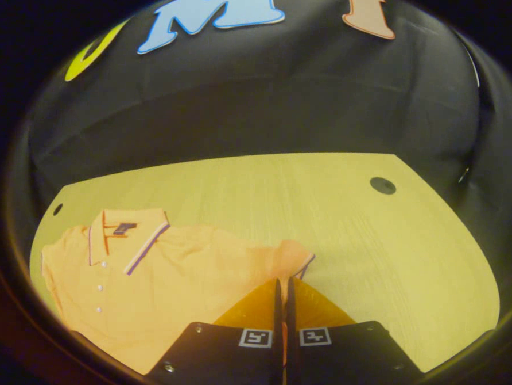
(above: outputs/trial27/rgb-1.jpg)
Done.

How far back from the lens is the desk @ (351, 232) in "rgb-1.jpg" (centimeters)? Maybe 20.2 cm.
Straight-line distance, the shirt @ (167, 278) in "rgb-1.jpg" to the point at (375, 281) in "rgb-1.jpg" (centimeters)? They're about 22.6 cm apart.
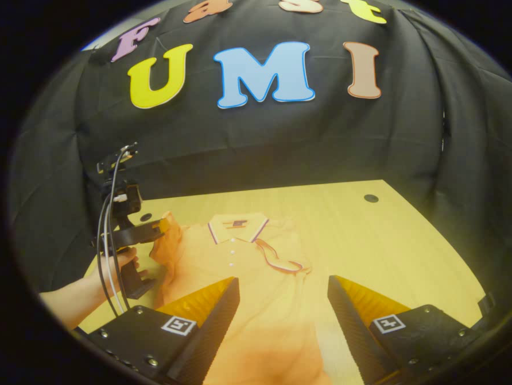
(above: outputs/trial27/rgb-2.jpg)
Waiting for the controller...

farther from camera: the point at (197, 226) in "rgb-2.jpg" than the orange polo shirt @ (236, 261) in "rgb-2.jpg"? Yes.
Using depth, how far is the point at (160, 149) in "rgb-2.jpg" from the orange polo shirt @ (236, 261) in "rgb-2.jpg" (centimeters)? They're about 57.9 cm apart.
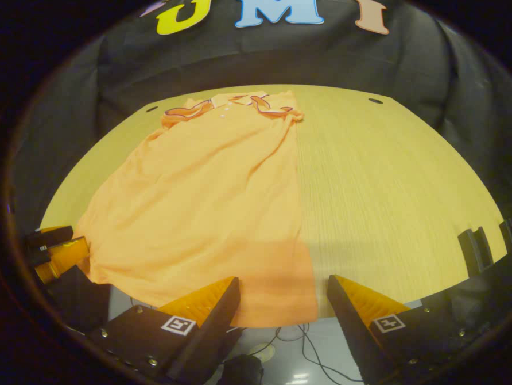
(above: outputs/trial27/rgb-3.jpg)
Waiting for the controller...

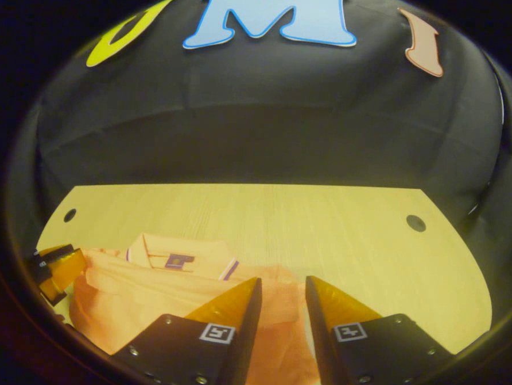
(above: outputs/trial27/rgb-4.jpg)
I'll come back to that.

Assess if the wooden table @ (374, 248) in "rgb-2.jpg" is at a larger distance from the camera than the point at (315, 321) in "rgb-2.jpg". Yes.
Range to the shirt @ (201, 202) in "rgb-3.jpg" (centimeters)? About 20.8 cm from the camera.
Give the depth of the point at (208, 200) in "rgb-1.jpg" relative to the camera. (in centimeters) I'd say 27.5 cm.
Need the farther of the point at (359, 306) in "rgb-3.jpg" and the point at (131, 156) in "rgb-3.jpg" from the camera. My answer is the point at (131, 156) in "rgb-3.jpg".
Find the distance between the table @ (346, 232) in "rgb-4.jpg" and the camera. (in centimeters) About 26.2 cm from the camera.
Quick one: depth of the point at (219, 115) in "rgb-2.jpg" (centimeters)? About 59.5 cm.
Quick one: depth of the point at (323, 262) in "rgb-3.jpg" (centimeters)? About 14.6 cm from the camera.
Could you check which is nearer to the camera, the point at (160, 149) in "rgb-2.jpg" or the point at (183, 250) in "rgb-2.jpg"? It looks like the point at (183, 250) in "rgb-2.jpg" is nearer.
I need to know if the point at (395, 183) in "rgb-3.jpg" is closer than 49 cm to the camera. Yes.
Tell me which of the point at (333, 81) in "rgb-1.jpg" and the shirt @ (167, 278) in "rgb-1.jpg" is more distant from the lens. I think the point at (333, 81) in "rgb-1.jpg".
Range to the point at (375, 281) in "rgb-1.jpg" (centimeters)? 14.4 cm, roughly.
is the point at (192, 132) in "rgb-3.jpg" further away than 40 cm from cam No.
